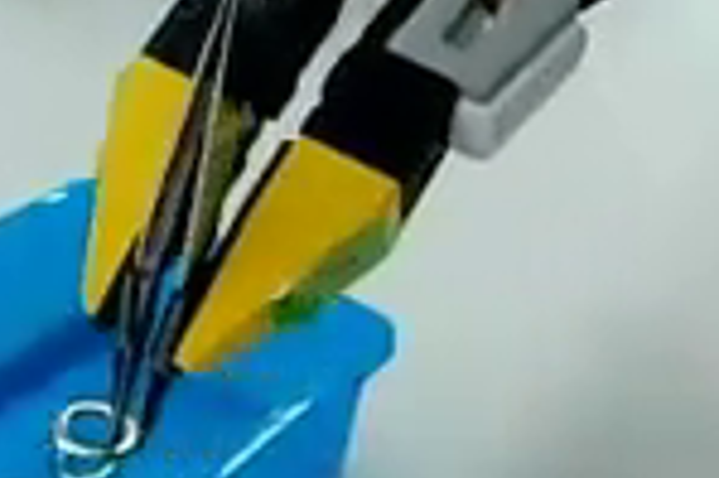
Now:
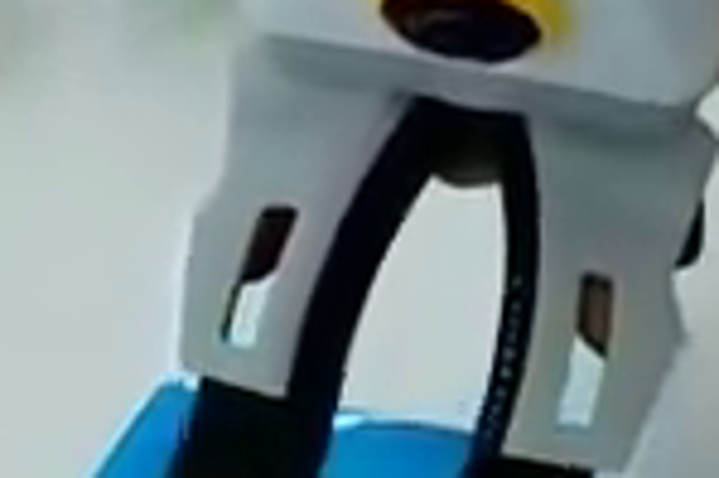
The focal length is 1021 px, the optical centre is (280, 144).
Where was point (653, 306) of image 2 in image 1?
moved
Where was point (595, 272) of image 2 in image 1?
moved
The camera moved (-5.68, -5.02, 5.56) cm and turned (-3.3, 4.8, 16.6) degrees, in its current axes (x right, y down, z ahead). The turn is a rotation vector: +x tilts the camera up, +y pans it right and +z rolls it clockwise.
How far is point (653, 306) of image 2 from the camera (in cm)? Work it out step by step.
Same point in image 1: it moved, so can't triangulate
Depth by eye ≈ 16.6 cm
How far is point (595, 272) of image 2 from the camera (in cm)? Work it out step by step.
Same point in image 1: it moved, so can't triangulate
Depth by eye ≈ 16.8 cm
